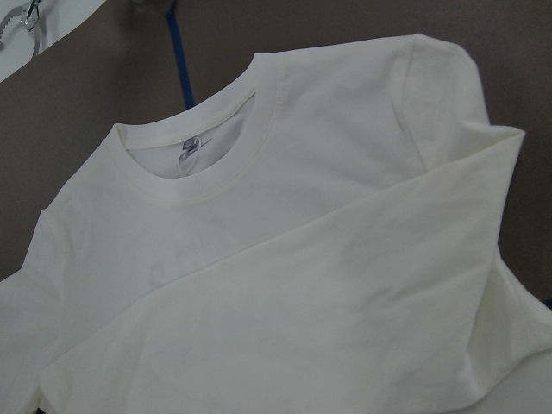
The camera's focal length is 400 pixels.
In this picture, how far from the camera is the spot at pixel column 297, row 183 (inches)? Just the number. 12.7
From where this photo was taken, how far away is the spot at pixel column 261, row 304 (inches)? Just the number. 12.7
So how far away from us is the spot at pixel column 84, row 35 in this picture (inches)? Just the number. 17.9
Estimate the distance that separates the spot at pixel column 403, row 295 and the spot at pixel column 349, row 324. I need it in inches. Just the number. 1.8
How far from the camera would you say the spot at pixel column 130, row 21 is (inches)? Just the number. 16.7
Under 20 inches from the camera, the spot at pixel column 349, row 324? Yes
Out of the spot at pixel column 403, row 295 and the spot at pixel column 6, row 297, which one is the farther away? spot at pixel column 6, row 297
